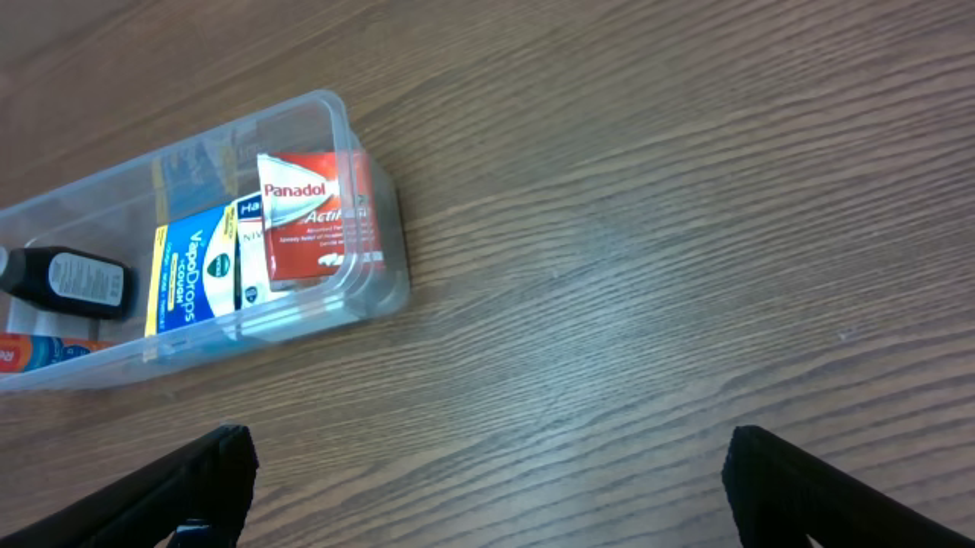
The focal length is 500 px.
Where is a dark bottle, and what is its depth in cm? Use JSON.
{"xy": [79, 283], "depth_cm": 38.8}
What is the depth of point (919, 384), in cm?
26.3
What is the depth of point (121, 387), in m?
0.41
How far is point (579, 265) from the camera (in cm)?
33.2
